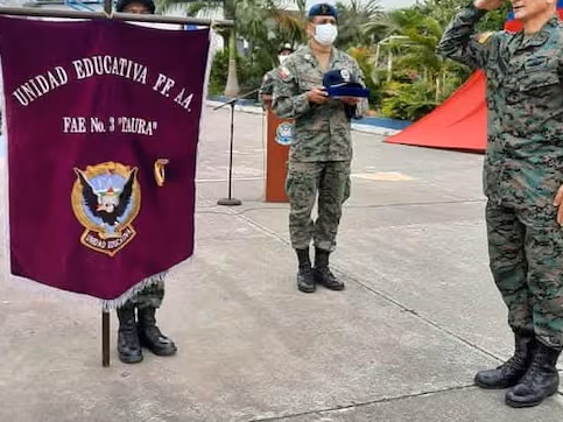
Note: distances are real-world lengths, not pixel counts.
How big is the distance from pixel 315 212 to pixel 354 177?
2531 mm

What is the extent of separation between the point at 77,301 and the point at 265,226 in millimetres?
3331

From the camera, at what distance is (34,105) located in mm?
2879

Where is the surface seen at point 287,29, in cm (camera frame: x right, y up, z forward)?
(17, 560, 2213)

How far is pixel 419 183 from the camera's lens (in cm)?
880

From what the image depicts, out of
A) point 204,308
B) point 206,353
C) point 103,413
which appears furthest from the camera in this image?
point 204,308

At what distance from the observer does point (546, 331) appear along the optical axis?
10.1 feet

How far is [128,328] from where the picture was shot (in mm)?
3413

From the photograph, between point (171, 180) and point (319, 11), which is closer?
point (171, 180)

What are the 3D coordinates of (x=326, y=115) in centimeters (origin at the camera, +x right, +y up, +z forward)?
(28, 58, 441)

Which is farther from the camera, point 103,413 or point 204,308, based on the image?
point 204,308

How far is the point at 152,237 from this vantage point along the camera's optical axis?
10.4ft

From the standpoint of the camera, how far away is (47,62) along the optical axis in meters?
2.86

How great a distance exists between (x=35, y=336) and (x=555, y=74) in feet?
8.98

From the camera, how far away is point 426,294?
4.54 metres

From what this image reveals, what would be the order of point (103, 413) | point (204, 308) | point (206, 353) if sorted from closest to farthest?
point (103, 413) < point (206, 353) < point (204, 308)

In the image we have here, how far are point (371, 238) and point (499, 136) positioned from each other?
2.93 meters

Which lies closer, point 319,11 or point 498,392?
point 498,392

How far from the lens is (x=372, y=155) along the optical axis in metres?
11.4

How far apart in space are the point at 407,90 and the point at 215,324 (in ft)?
38.2

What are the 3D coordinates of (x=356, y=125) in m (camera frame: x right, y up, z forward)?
(1.59, 1.83, 15.41)

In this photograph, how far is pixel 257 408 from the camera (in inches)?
116

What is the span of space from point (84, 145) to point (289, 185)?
1821 millimetres
